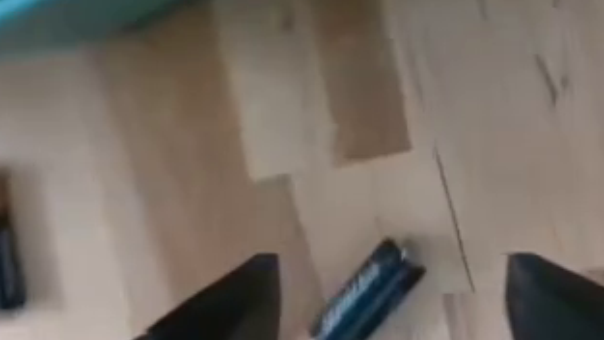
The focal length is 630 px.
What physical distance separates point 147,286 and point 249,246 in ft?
0.105

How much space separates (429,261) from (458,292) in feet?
0.036

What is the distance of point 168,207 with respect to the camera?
17.1cm

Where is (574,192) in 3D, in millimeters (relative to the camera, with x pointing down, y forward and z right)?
(6, 151, 68)

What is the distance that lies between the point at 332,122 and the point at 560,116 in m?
0.056

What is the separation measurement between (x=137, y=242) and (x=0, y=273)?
42 millimetres

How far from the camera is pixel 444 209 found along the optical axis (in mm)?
157

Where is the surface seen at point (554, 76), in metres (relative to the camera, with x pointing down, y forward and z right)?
(-0.023, 0.148, 0.062)

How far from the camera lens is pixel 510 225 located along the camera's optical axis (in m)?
0.155

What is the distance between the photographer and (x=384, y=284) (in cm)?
15.9

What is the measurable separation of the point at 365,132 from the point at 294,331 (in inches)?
2.25

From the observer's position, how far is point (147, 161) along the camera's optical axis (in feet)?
0.560

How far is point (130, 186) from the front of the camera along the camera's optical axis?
0.566ft

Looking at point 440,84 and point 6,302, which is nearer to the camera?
point 440,84

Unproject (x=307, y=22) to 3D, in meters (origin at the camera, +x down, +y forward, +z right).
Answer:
(-0.037, 0.157, 0.002)

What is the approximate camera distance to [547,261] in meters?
0.099

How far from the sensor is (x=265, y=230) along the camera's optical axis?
0.167 metres

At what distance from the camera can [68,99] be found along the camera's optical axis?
0.566 ft

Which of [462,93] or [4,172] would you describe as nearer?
[462,93]

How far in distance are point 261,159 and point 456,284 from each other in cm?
6.0

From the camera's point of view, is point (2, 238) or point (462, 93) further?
point (2, 238)
